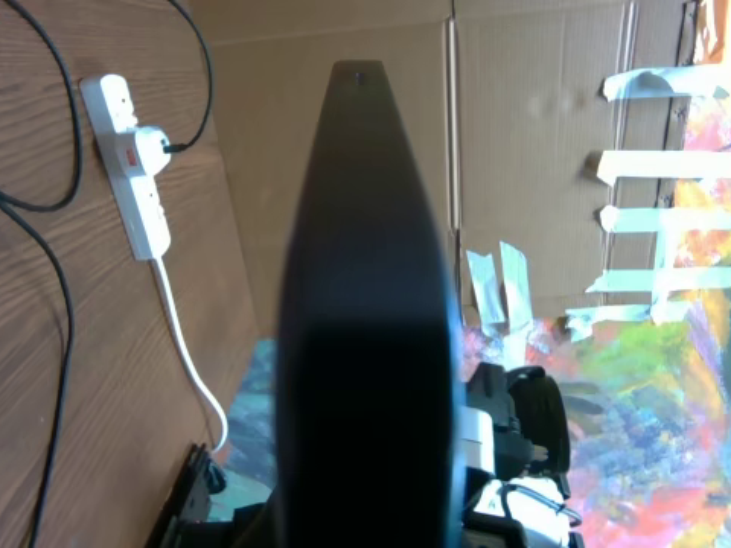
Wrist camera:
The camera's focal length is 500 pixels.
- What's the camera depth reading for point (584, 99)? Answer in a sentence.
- The depth is 89.6 centimetres.
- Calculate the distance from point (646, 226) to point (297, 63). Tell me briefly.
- roughly 75.1 centimetres
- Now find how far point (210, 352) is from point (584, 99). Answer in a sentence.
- That's roughly 79.1 centimetres.
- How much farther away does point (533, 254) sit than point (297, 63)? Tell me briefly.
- Roughly 13.5 centimetres.
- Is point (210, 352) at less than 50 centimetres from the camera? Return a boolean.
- false
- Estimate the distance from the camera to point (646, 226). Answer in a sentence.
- It's 99.3 centimetres away.
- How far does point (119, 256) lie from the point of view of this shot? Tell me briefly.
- 55.6 centimetres, roughly.
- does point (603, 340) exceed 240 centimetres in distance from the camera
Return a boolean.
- false
